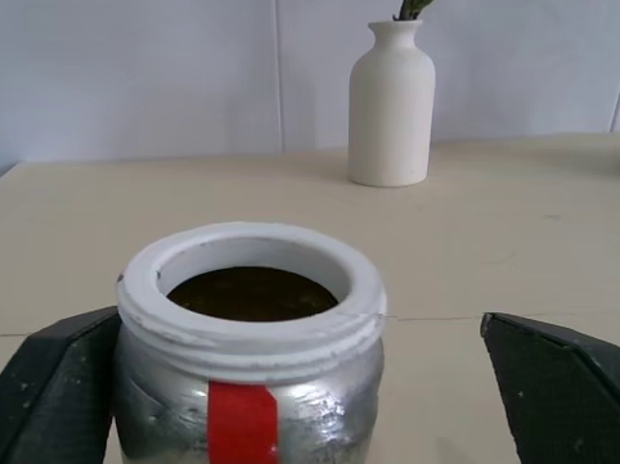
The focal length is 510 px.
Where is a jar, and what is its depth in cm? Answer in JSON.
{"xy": [250, 435], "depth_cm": 6.6}
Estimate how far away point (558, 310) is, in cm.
27.8
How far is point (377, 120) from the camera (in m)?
0.480
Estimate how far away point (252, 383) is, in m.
0.067
